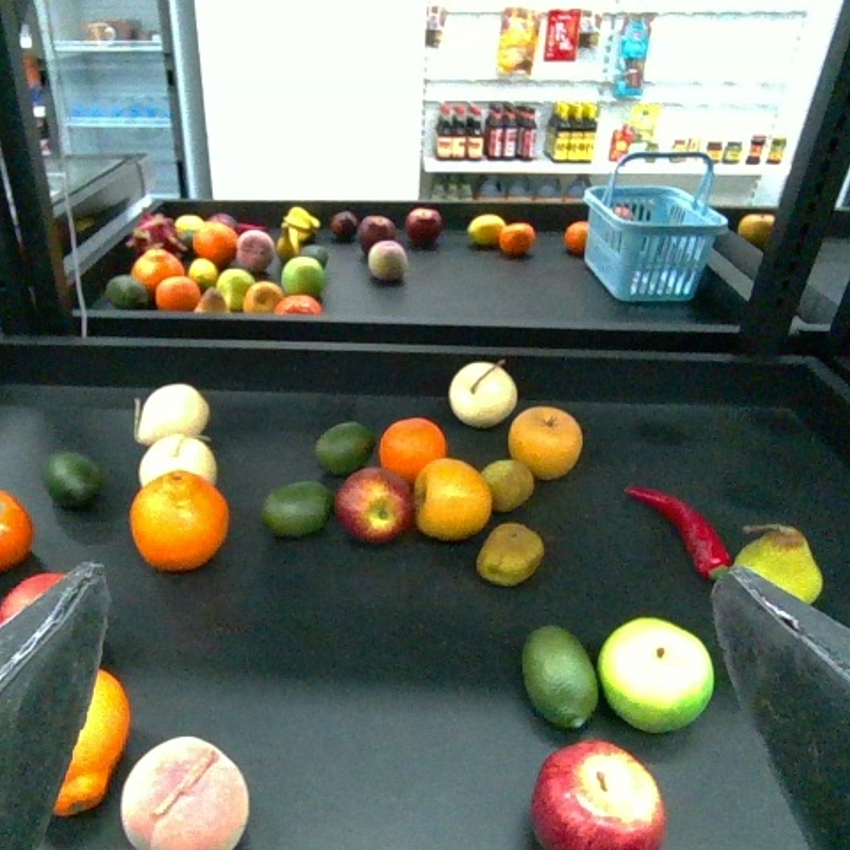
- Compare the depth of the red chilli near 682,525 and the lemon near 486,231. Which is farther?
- The lemon
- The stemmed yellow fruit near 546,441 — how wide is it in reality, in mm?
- Around 86 mm
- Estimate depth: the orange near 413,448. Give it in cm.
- Around 79.0 cm
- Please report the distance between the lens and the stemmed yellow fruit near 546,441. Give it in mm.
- Around 813 mm
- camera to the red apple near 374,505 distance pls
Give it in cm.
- Around 72.5 cm
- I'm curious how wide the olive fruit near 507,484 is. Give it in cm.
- Around 5.2 cm
